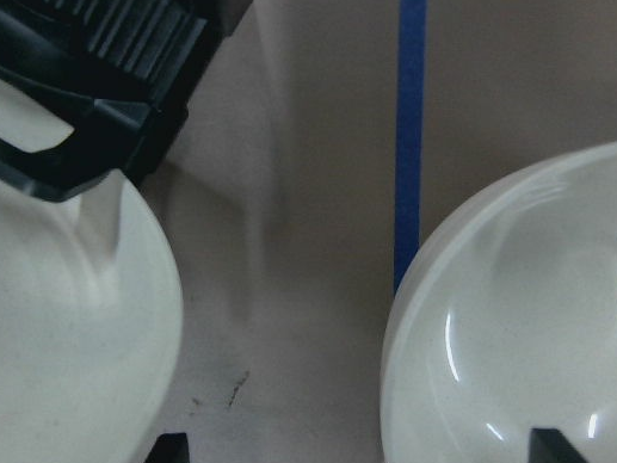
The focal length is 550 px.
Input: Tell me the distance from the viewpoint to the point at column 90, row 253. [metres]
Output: That's 0.17 m.
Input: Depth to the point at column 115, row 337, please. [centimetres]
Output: About 16 cm.
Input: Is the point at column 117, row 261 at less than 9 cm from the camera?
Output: No.
